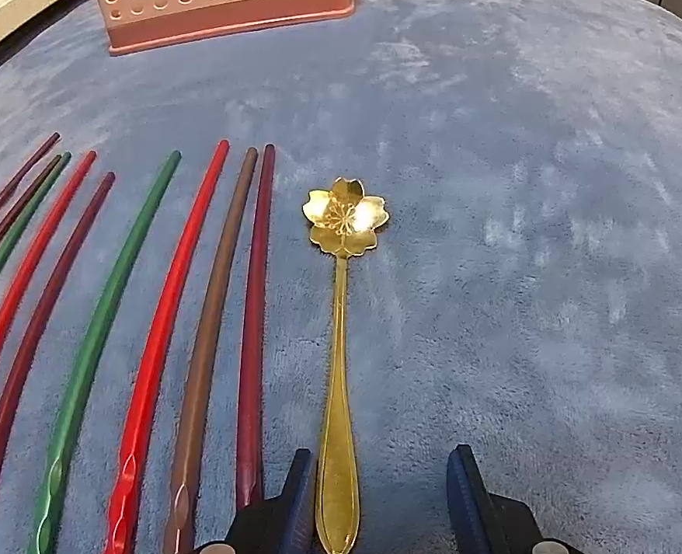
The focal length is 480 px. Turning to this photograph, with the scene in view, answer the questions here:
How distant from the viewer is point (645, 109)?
220 mm

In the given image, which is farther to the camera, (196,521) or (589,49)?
(589,49)

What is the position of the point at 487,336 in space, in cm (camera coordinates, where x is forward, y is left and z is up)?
(14.0, -4.4, -1.7)

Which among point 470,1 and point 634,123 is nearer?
point 634,123

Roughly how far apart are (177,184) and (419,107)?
11.6 centimetres

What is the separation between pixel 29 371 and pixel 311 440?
10.8 centimetres

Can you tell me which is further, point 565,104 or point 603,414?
point 565,104

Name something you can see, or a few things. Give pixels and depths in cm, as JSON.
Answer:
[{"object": "gold spoon", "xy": [338, 384], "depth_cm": 13.4}]

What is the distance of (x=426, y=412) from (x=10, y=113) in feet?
1.178

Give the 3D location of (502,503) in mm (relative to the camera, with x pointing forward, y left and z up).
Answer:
(87, -33, -46)

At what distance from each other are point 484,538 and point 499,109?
19.8cm

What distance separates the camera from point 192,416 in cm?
12.9

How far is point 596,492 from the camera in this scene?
107mm

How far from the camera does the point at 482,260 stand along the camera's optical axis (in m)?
0.158

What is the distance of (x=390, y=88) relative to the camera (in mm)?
232

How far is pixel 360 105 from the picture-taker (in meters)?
0.223

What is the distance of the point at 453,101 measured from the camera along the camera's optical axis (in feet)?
0.727

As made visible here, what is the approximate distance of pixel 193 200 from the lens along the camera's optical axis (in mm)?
190
